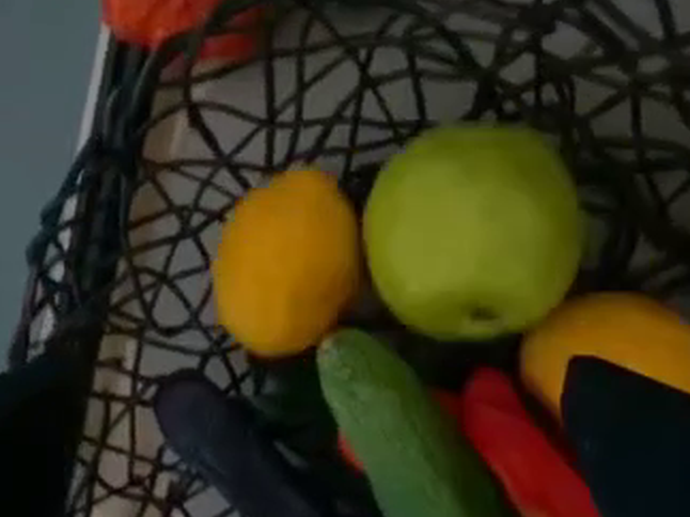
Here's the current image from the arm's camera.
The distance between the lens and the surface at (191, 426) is 277 millimetres.
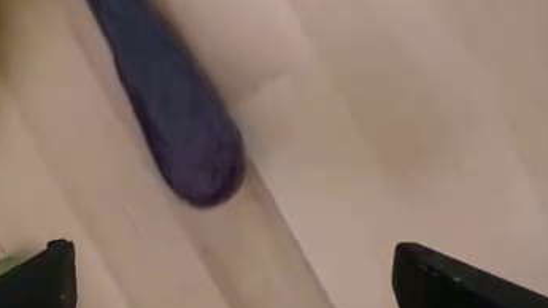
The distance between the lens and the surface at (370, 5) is 217 millimetres.
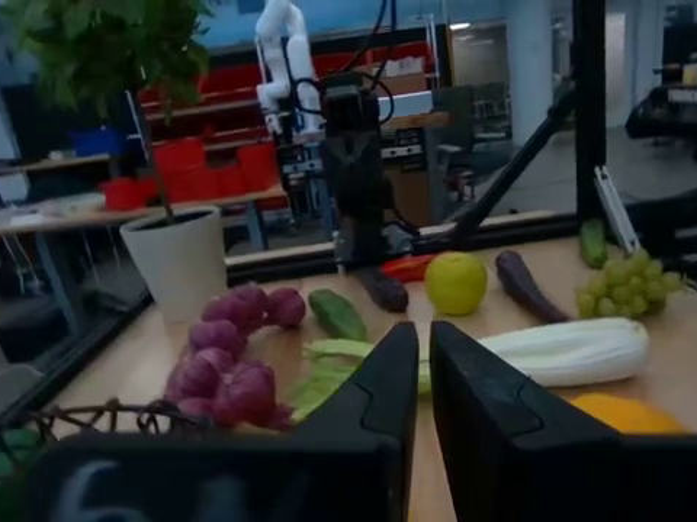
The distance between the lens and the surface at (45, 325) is 3000 millimetres.
